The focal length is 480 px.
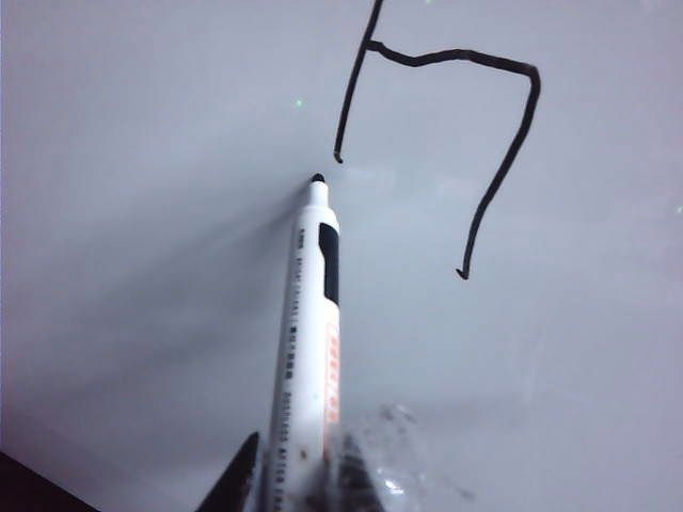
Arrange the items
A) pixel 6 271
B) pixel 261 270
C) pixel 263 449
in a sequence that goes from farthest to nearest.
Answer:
pixel 6 271 → pixel 261 270 → pixel 263 449

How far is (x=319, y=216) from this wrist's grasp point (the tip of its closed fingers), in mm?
68

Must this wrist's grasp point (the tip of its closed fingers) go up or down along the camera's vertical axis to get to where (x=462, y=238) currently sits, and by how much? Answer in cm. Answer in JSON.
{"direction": "up", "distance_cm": 4.3}

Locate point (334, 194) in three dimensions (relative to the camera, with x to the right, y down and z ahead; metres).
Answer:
(-0.005, -0.022, 0.175)

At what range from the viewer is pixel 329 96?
0.16 meters

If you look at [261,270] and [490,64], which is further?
[261,270]

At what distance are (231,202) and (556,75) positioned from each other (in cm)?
12.6

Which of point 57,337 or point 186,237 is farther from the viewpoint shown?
point 57,337

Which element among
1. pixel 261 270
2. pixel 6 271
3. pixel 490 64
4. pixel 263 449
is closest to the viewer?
pixel 263 449

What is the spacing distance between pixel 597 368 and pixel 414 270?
0.07 m

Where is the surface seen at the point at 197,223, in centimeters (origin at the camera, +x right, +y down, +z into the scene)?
(-6.5, -1.3, 21.0)

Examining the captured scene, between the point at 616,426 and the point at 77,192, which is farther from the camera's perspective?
the point at 77,192

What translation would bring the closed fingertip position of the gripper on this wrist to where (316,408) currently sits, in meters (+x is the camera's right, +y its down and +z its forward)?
(0.002, -0.005, 0.007)

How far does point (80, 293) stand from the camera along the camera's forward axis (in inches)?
10.55

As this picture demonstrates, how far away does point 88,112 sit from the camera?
0.21 metres

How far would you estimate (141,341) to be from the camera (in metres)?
0.26

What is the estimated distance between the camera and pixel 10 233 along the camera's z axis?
0.27 metres

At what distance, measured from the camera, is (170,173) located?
20.4 cm

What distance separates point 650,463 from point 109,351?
0.27 meters

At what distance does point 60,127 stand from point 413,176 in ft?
0.54

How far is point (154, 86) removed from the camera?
18.9cm

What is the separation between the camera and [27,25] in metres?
0.20

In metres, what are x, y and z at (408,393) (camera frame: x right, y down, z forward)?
(0.025, 0.057, 0.201)

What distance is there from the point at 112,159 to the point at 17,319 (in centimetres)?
16.4

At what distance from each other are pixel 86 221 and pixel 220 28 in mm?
127

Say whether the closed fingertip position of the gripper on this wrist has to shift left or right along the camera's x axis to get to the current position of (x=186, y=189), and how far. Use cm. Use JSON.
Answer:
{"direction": "left", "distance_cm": 5.9}

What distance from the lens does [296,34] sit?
157 millimetres
